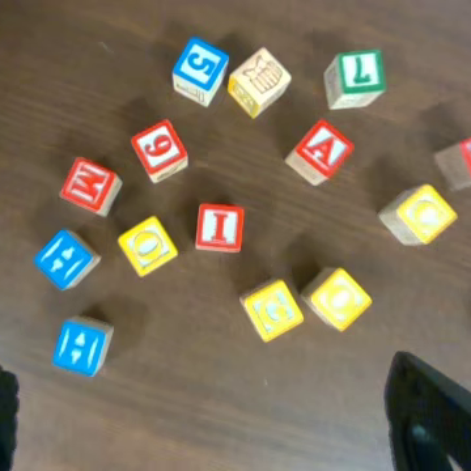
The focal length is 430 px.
Would telling the robot to swing its gripper rightward in the camera frame send it away from it or toward it, with respect to the blue-faced cube at <66, 259>?
Answer: away from it
A vertical line starts at the photo's centre and slides sideways. To reach a side edge without ever crossing the red numeral cube at <162, 155>, which way should it slide, left or right?
Answer: right
If a finger tracing straight across the picture must touch the red numeral cube at <162, 155> before the blue-faced cube at <66, 259>, does it start from the right or left?
Answer: right
With y measured upward from the image's bottom edge, is the y of the red numeral cube at <162, 155> greater than the y of the blue-faced cube at <66, 259>?
Answer: yes
